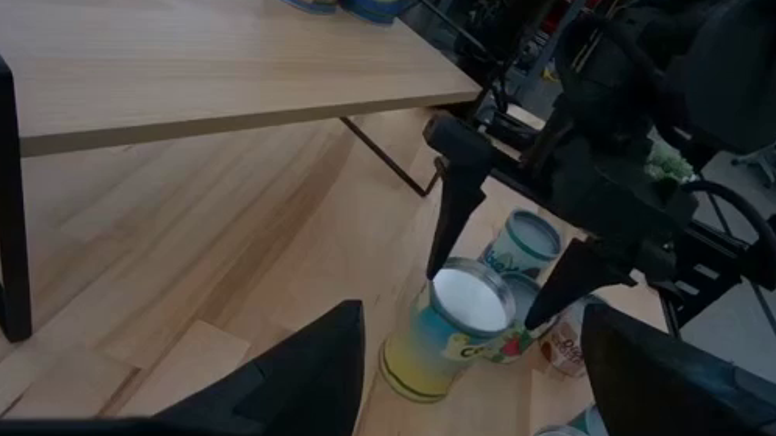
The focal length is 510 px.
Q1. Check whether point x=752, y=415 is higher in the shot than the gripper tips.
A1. no

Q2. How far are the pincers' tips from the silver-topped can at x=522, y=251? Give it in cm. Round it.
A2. 36 cm

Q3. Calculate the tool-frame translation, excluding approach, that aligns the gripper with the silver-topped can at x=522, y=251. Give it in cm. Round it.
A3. 7 cm to the right, 11 cm down

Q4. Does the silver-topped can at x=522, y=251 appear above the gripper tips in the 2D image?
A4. yes

